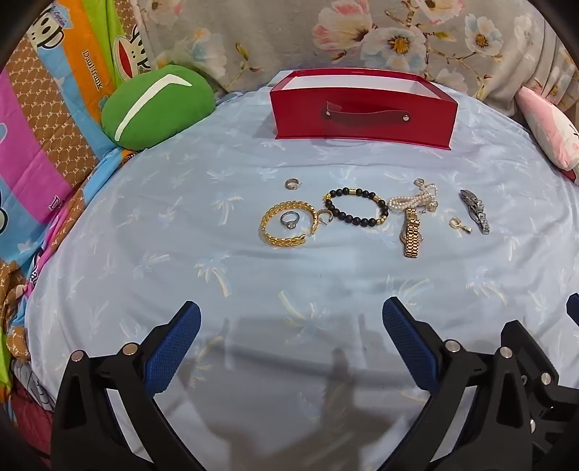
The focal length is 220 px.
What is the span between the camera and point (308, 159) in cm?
31.1

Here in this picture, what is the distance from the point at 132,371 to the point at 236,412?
10.7 centimetres

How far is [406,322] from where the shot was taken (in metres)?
0.08

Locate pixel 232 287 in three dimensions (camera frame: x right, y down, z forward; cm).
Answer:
(-5.0, 4.6, 19.1)

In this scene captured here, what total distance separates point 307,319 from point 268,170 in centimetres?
21.3

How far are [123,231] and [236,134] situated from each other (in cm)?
28.6

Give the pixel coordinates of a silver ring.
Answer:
[289, 219]

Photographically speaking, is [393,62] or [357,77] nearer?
[357,77]

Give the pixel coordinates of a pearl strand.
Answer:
[413, 199]

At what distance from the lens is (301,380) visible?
132mm

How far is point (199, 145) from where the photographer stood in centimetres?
41.7

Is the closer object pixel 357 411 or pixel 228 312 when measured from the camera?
pixel 357 411

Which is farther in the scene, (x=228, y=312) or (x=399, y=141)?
(x=399, y=141)

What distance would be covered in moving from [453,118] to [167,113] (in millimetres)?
664

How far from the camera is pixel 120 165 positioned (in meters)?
0.45

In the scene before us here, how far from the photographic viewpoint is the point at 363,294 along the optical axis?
0.553 ft

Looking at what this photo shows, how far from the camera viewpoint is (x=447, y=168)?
0.27 m

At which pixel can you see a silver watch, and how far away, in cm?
[475,211], 19.7 cm

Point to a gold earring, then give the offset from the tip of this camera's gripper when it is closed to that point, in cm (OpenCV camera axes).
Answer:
[459,224], offset (18.9, -4.7, 6.5)

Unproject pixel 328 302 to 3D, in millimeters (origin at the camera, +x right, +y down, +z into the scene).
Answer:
(31, 53, 169)

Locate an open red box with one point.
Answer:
[362, 112]

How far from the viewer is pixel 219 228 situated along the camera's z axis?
0.24m

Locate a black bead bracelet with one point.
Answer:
[356,207]
